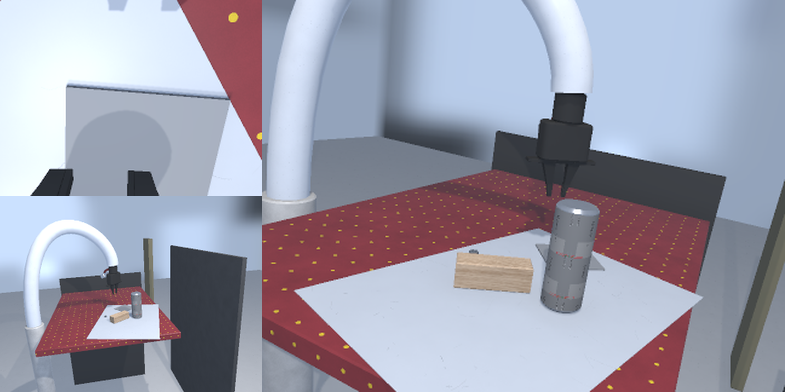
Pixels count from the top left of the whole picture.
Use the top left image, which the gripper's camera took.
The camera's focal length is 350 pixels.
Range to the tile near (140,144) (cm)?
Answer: 20.5 cm
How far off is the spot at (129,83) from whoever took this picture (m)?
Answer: 0.192 m
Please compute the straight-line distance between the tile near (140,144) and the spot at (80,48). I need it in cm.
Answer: 6.6 cm
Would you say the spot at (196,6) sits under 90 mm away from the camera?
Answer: nope
